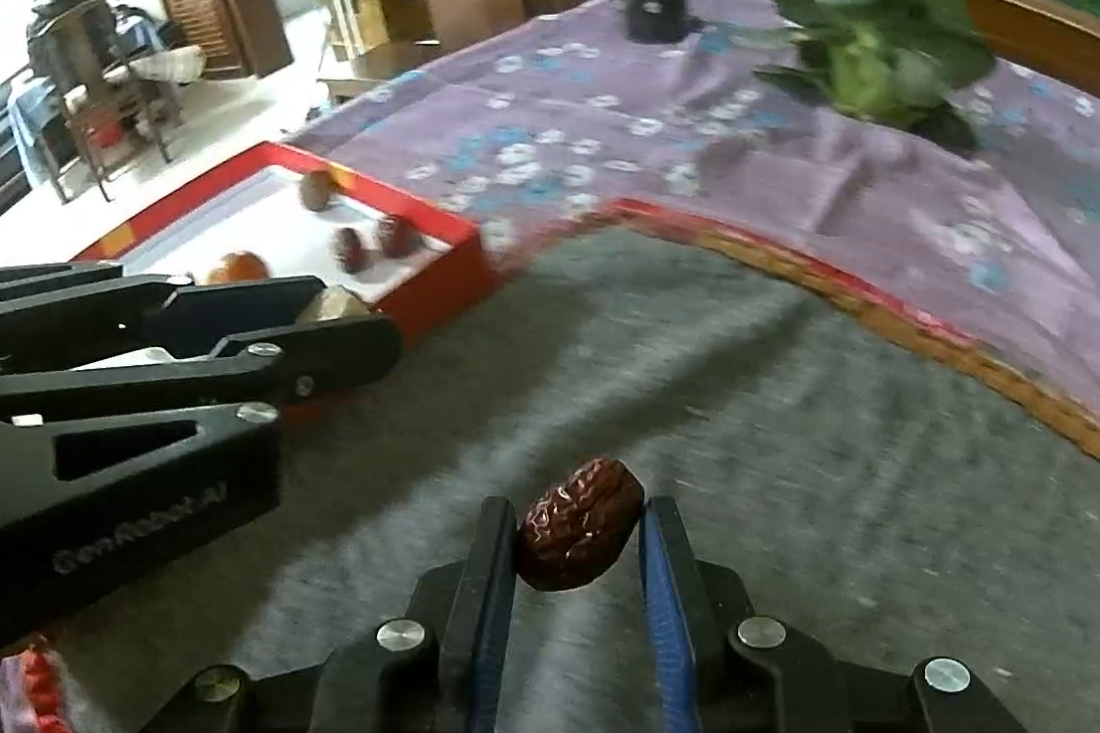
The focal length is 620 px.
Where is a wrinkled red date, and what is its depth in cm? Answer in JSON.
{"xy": [579, 537], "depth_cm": 11.3}
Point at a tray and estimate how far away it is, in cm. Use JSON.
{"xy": [443, 264], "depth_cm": 24.8}
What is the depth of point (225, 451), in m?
0.085
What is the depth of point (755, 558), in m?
0.176
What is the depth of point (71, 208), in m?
2.391
